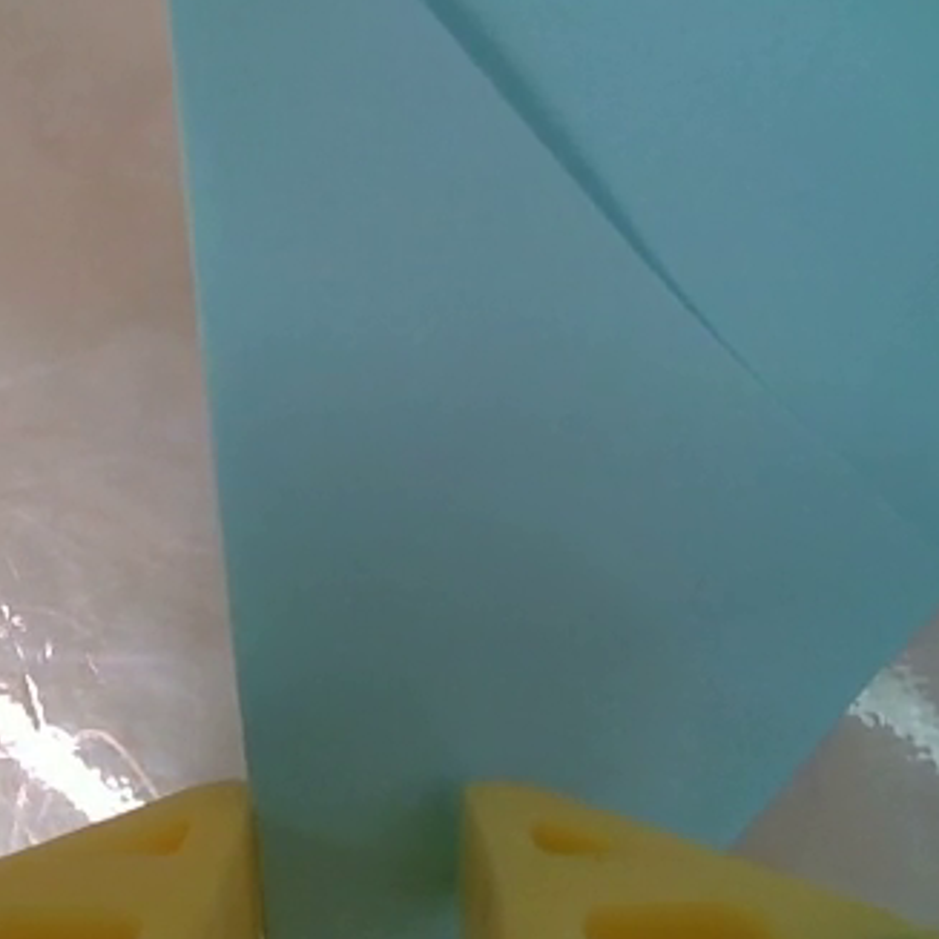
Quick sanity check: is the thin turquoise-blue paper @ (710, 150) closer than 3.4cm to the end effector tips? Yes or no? no
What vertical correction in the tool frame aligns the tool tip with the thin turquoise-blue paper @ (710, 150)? up 4.9cm
